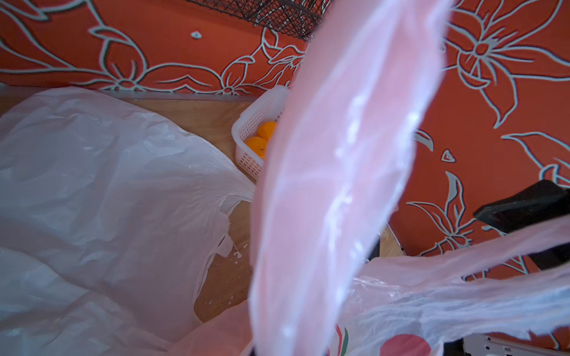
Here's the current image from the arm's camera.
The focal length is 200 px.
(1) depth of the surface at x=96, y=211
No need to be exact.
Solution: 27 cm.
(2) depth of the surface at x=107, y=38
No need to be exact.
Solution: 32 cm.
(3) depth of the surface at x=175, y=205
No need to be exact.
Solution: 34 cm.
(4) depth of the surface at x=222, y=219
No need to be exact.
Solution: 40 cm.
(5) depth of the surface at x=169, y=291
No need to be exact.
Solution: 30 cm.
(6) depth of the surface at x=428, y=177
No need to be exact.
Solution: 69 cm.
